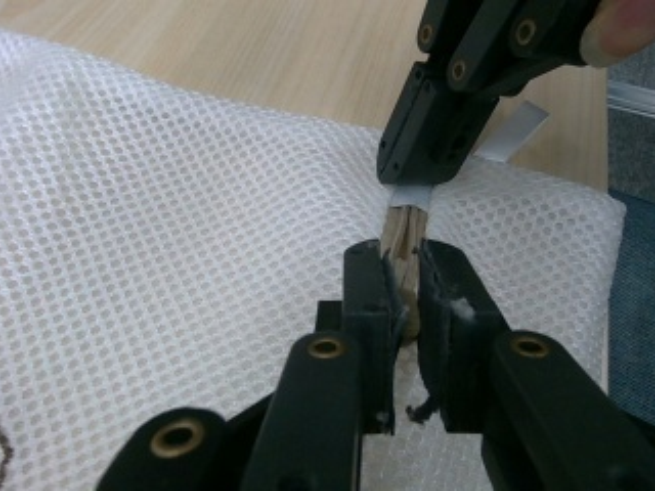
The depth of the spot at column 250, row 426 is 6.5 cm.
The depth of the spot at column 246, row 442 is 6.4 cm.
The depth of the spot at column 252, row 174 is 15.8 cm.
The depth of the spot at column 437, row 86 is 12.0 cm.
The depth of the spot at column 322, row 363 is 6.5 cm.
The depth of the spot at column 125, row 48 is 19.3 cm.
